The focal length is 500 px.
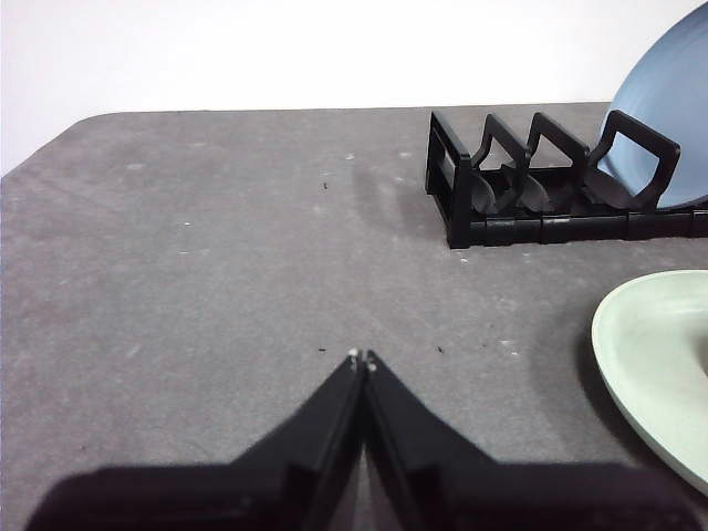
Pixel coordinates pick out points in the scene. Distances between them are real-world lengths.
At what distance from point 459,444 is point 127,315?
30.4cm

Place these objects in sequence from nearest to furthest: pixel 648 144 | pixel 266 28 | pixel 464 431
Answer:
pixel 464 431, pixel 648 144, pixel 266 28

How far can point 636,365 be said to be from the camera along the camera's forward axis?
0.291 m

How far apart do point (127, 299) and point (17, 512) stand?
156 mm

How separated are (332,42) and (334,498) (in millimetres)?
716

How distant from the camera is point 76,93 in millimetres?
716

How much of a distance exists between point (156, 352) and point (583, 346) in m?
0.262

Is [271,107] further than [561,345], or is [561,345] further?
[271,107]

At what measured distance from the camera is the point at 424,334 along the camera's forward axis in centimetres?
32.2

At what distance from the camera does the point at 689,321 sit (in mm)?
320

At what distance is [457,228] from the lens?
0.405 meters

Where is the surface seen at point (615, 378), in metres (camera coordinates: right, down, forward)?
(0.132, 0.059, 0.263)

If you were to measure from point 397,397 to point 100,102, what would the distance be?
777 mm

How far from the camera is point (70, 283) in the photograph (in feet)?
1.200

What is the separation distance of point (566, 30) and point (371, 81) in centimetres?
28.6

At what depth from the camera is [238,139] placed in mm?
633

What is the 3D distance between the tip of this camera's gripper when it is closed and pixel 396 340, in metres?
0.186

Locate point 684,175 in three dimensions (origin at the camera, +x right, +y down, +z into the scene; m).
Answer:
(0.271, -0.077, 0.425)

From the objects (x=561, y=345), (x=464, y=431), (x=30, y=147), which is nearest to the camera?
(x=464, y=431)

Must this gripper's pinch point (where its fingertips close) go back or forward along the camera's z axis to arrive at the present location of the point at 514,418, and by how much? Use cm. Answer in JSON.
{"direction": "forward", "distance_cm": 13.3}

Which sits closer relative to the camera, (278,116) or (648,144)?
(648,144)

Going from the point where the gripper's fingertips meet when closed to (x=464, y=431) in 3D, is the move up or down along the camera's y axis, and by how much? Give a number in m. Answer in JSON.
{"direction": "down", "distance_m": 0.058}

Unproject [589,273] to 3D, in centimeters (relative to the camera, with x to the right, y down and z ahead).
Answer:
(17.1, 0.5, 38.1)

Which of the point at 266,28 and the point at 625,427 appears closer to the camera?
the point at 625,427

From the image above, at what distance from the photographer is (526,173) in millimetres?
398

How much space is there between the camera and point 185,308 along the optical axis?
1.122ft

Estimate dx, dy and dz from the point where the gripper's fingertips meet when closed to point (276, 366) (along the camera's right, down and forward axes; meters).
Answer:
(-0.051, 0.032, 0.164)
